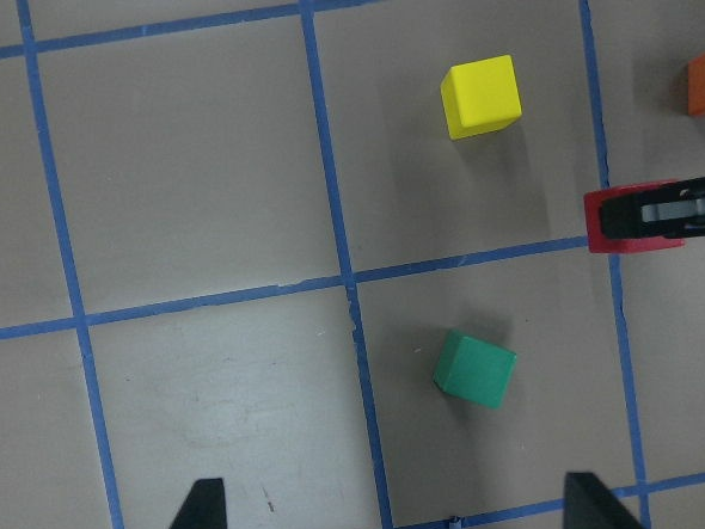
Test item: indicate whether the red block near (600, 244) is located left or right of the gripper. right
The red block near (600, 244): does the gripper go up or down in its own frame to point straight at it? up
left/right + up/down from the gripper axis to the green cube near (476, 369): 3.5 inches to the right, 1.6 inches down
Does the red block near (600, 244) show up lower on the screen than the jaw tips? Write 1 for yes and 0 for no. 0
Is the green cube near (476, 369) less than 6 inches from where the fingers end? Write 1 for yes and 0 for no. 0
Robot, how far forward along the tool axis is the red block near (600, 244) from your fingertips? 9.8 inches
